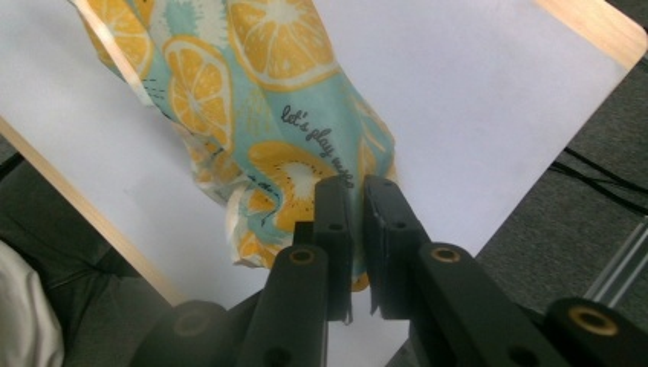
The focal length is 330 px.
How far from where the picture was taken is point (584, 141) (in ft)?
3.375

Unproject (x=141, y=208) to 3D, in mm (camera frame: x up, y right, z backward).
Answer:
(-28, -200, -365)

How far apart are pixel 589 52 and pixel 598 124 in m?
0.877

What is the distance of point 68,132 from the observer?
37.8cm

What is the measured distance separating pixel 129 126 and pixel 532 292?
44.51 inches

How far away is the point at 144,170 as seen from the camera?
36.8 cm

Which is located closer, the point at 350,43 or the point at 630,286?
the point at 350,43

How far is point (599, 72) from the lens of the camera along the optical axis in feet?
1.181

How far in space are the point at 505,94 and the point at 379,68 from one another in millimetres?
140

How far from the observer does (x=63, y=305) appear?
475 mm

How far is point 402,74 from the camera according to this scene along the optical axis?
37.0 cm

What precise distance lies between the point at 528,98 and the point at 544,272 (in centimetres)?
86.5

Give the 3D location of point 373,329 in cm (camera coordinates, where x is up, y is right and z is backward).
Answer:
(-15.0, 5.2, -34.0)

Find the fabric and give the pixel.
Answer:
(260, 121)

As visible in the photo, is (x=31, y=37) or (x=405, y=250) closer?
(x=405, y=250)

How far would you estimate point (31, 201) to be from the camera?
478 mm

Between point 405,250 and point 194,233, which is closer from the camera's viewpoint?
point 405,250

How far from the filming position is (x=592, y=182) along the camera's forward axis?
1016 mm
